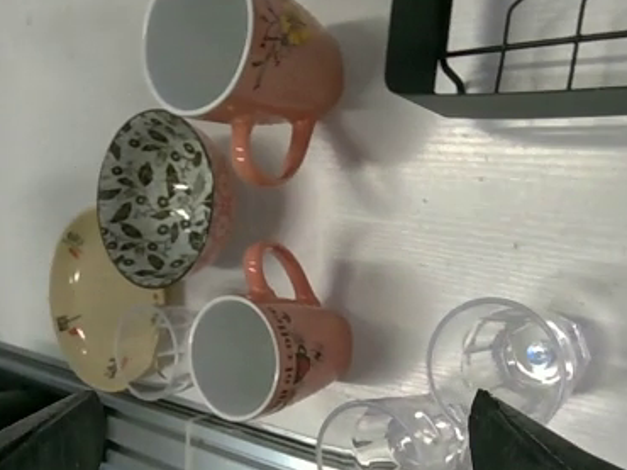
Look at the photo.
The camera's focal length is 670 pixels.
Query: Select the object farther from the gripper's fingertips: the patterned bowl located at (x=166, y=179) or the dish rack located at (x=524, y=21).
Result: The patterned bowl.
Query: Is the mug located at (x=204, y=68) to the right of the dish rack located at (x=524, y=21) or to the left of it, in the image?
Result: Left.
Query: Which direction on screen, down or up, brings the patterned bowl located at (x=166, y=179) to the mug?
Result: Up.
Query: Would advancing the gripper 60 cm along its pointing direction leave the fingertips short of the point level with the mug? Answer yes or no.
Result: No.
